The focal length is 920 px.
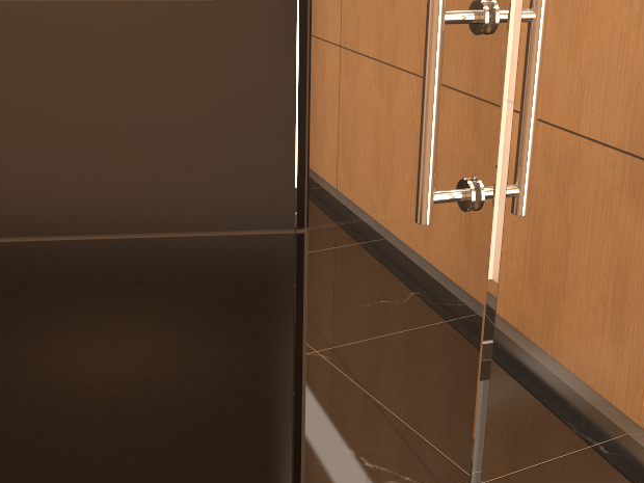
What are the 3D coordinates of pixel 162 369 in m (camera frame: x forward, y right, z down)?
(2.18, -0.38, 0.30)

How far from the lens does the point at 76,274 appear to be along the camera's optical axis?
6.80 feet

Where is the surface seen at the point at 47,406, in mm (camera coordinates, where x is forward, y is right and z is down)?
(2173, -653, 392)

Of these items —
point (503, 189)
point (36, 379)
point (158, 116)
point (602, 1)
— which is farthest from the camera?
point (602, 1)

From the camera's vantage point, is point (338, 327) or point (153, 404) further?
point (153, 404)

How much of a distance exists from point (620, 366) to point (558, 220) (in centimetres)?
56

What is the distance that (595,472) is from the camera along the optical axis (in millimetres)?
2883

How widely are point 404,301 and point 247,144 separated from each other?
2.15ft

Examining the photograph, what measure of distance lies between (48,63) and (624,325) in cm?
197

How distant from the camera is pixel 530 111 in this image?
1.27 m

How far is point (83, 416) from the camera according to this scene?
2196 millimetres

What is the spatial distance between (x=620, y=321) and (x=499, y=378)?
0.60m

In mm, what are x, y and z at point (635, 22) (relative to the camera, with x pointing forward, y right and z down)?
(2780, 936, -656)

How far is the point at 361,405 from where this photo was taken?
1789mm

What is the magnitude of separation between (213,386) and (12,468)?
525 millimetres

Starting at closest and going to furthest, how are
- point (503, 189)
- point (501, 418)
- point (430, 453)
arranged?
point (503, 189) < point (430, 453) < point (501, 418)

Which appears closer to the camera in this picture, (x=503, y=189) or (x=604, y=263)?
(x=503, y=189)

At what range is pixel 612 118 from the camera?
2928mm

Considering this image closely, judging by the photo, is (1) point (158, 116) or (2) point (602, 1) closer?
(1) point (158, 116)

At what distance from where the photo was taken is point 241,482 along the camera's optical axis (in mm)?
2319

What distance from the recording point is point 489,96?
1.21m

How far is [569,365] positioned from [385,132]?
1996mm

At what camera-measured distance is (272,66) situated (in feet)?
6.50
